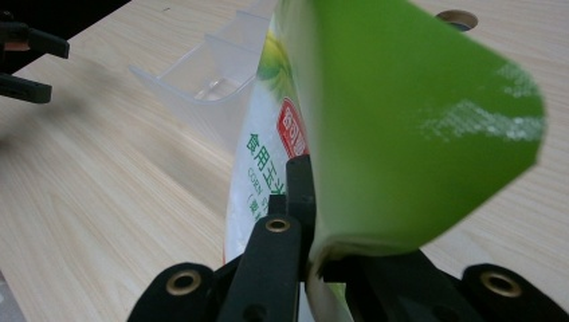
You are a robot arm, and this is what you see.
Query: How far is pixel (26, 273) from me, looking through this camera?
Result: 10.2 in.
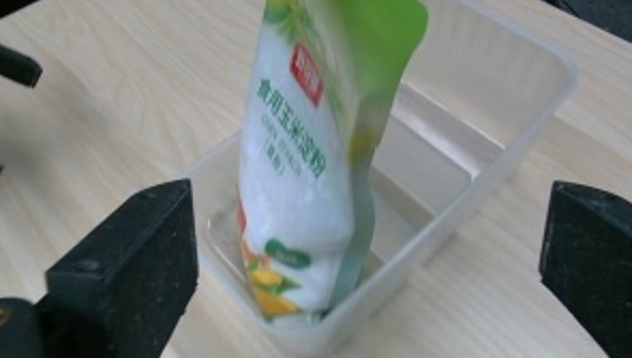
Query: How far is pixel (11, 148) from me, looking through this camera?
Result: 15.2 in.
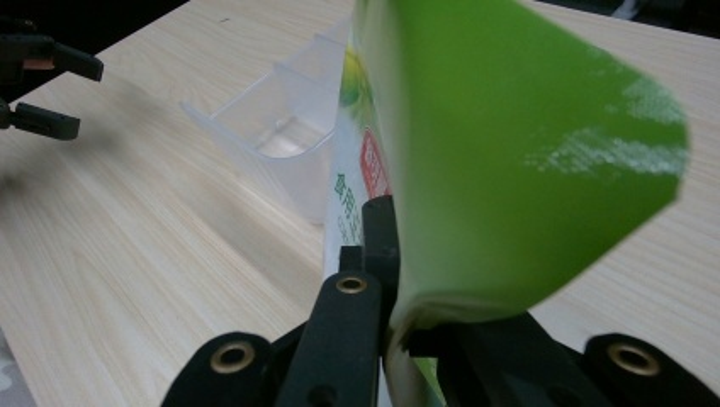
Query: How far is pixel (194, 234) from me, looking through this camera?
Result: 12.1 in.
